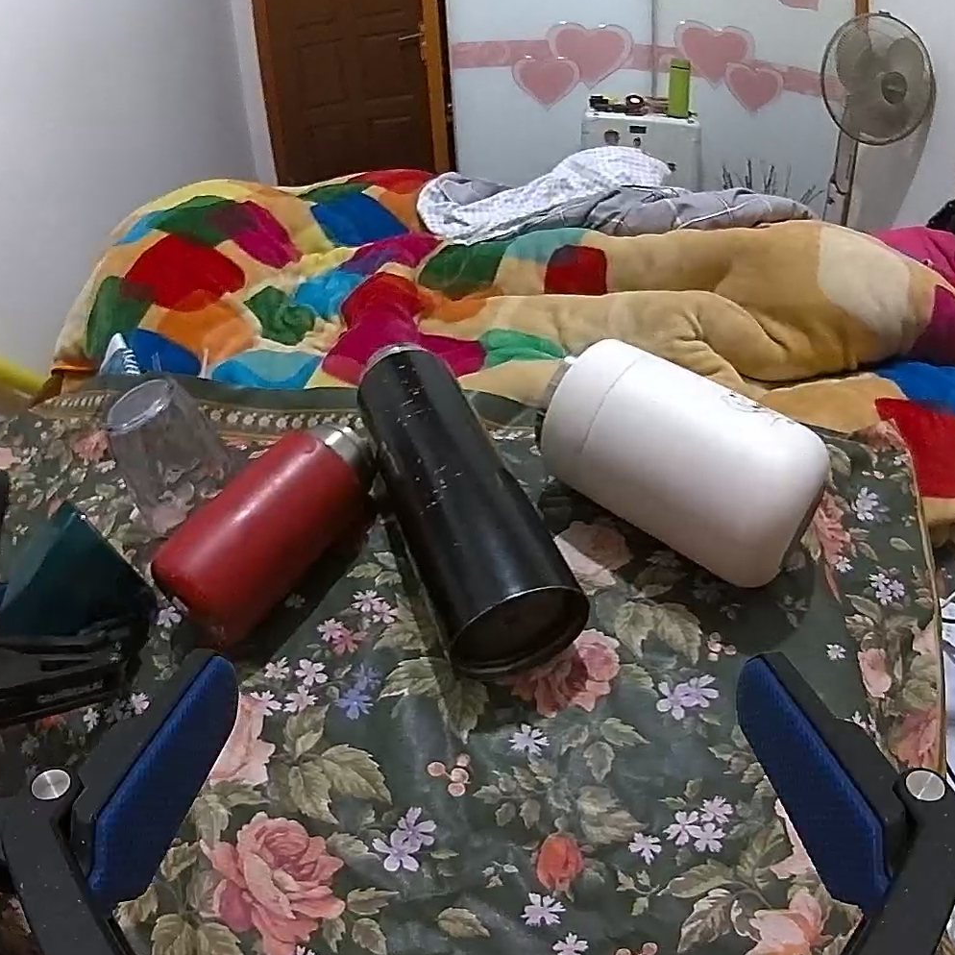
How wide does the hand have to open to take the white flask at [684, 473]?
~79 mm
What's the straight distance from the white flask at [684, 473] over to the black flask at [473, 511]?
~94 mm
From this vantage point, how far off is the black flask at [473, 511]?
~248 mm
